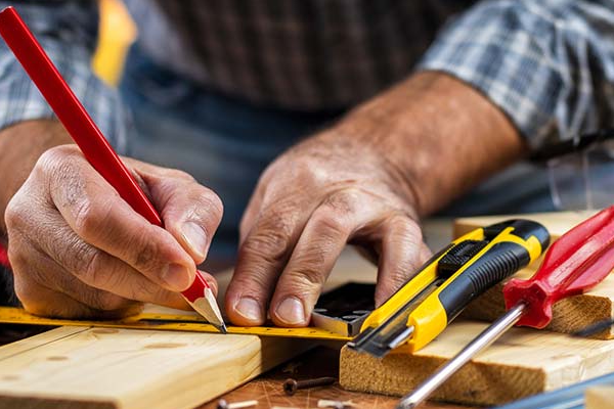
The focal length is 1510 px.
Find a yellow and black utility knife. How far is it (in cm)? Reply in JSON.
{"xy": [450, 284], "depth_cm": 64.8}
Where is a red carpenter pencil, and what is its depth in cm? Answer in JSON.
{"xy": [90, 140], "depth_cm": 64.9}
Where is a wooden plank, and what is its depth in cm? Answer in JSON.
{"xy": [77, 384], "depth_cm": 56.7}
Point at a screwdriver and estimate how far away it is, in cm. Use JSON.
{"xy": [546, 285], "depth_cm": 64.7}
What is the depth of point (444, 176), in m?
0.84
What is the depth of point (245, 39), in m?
1.11
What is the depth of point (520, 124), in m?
0.88
